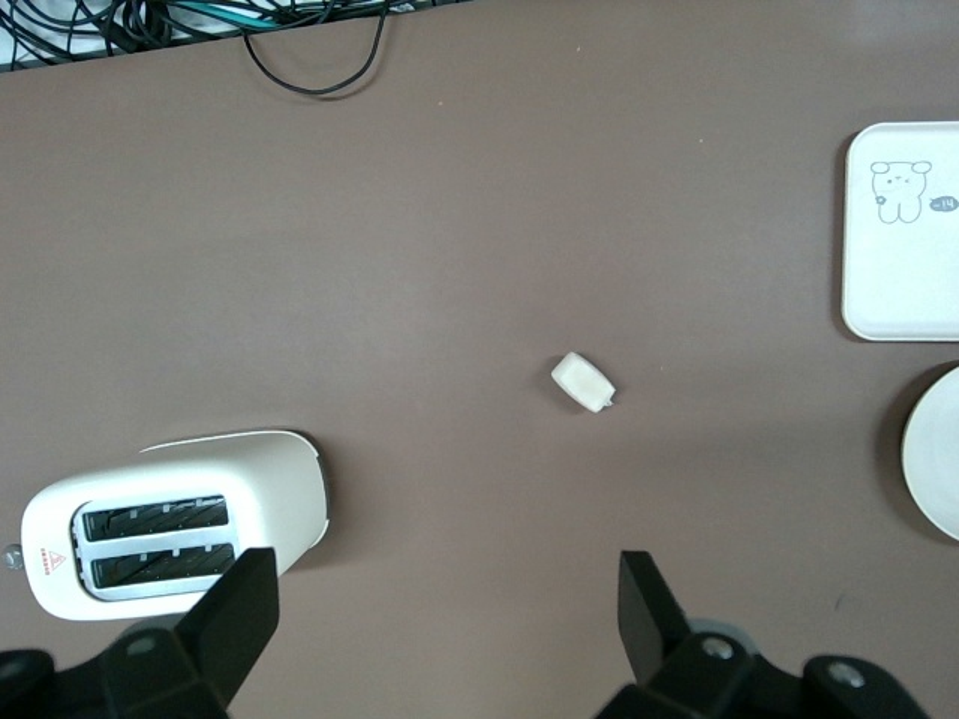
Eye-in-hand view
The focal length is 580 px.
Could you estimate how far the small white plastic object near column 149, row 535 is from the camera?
I'd estimate 20.4 inches.
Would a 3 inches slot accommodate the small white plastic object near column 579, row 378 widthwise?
Yes
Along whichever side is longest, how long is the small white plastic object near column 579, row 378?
Maybe 2.7 inches.
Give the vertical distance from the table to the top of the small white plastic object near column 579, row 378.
It reaches 1.2 inches.
